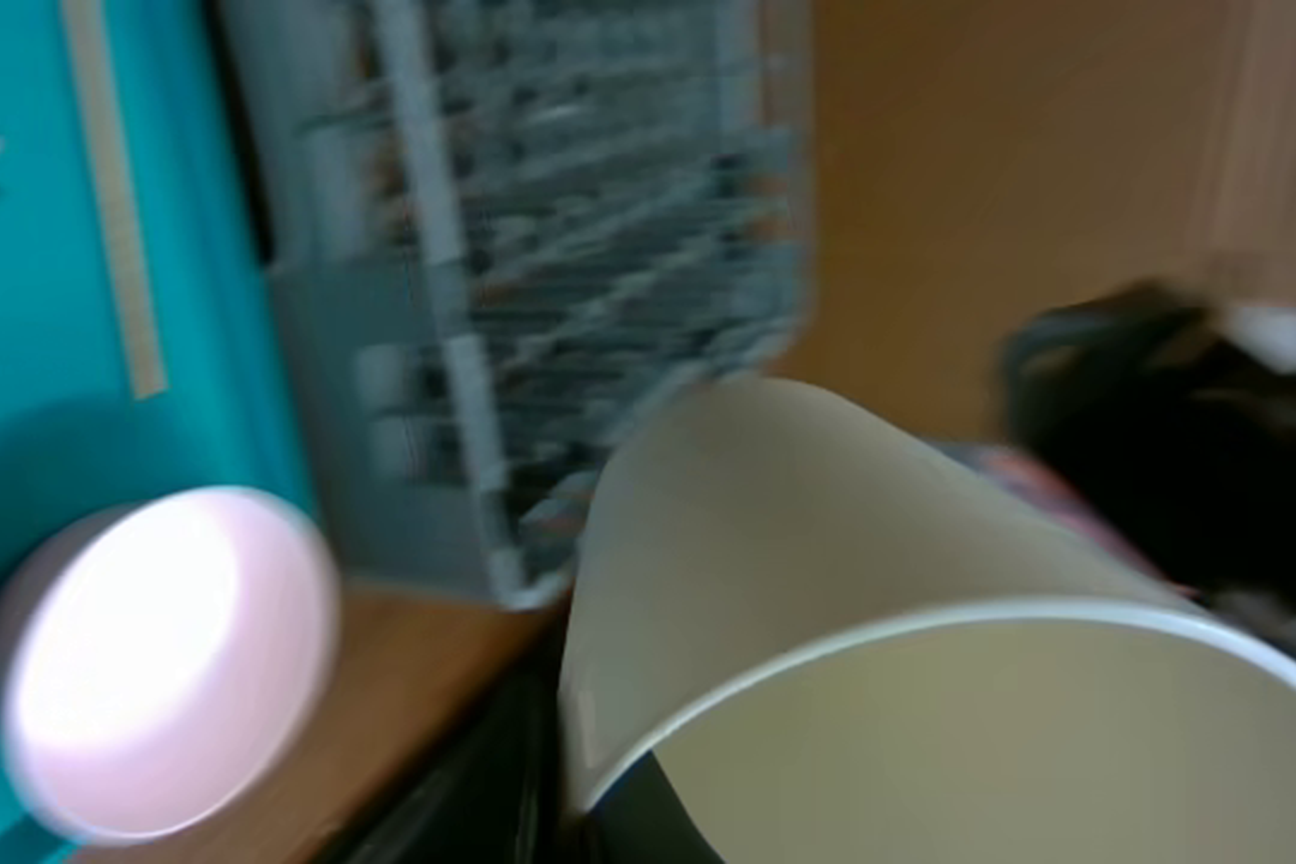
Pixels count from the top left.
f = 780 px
Operator: Could a parallel gripper set to 30 cm close around the bowl at column 159, row 639?
Robot: Yep
